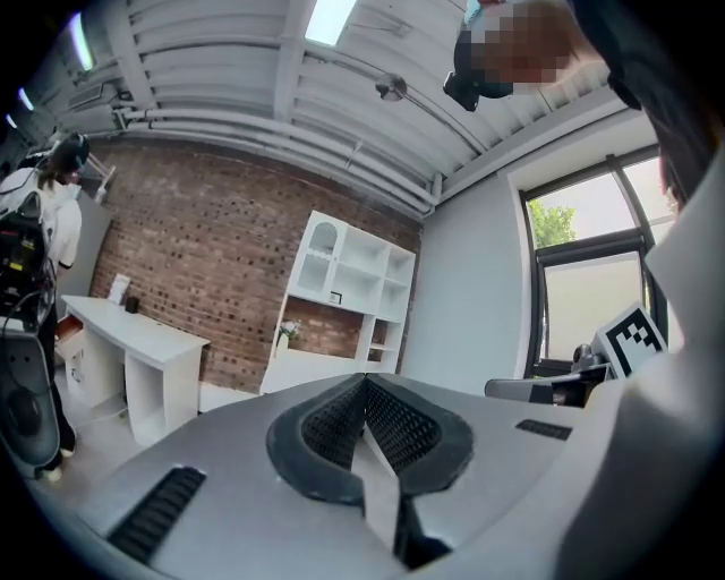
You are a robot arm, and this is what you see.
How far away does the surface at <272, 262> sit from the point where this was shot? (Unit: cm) 133 cm, roughly.
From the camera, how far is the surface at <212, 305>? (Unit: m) Roughly 1.10 m.
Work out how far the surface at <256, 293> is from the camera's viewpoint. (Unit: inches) Roughly 49 in.
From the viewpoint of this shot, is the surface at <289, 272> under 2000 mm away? Yes
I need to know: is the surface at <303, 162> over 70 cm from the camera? Yes
